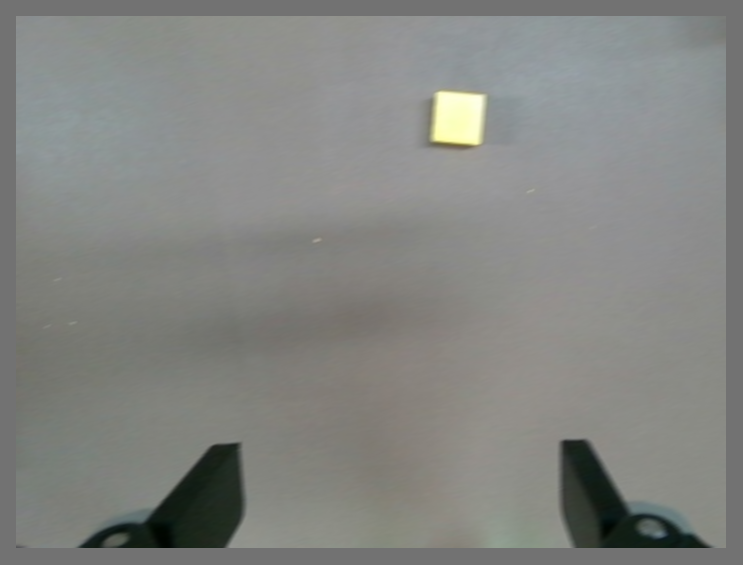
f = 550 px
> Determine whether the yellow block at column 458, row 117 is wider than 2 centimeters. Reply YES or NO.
YES
